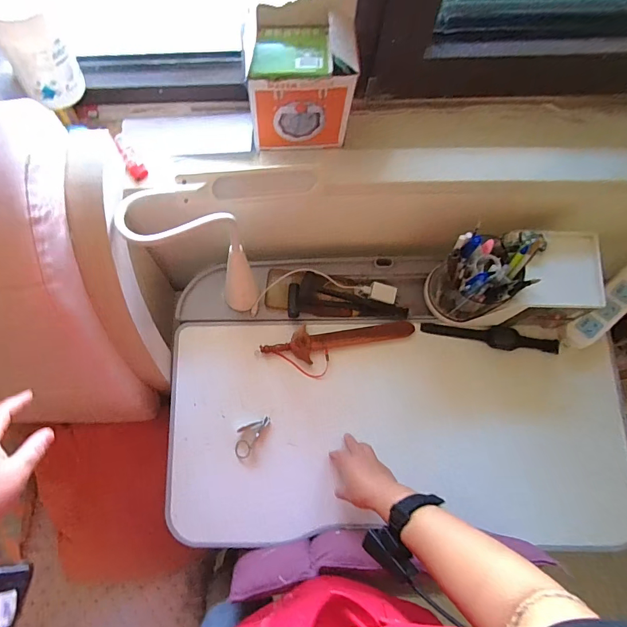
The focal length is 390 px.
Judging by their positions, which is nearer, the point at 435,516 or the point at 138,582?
the point at 435,516

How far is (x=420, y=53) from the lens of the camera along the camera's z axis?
0.613 m

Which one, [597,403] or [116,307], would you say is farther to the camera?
[597,403]

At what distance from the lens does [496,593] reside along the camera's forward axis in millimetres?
351

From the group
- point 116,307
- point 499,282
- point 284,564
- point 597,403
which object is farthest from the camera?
point 597,403

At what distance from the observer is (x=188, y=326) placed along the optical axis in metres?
0.709

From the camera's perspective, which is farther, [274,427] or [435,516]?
[274,427]

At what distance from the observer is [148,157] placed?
0.623 metres

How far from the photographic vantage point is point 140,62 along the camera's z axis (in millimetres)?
636

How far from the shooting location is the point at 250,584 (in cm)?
54.2

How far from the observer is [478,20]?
62.8cm

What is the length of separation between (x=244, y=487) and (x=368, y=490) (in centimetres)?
23.6

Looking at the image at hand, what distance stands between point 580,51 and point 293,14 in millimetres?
445

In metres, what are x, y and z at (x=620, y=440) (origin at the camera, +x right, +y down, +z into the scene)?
(0.512, 0.223, 0.706)

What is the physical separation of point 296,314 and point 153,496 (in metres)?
0.478

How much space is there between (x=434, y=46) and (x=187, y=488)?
77.4 centimetres

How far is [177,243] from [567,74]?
0.705m

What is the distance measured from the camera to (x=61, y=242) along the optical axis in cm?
43.9

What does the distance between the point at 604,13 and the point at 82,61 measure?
0.744 metres

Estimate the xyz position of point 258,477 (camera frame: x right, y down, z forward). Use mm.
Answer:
(-100, 289, 648)

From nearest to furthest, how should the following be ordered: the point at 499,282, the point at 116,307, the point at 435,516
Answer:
1. the point at 435,516
2. the point at 116,307
3. the point at 499,282

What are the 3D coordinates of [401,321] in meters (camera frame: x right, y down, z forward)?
(0.152, 0.022, 0.734)

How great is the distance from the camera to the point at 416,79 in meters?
0.647
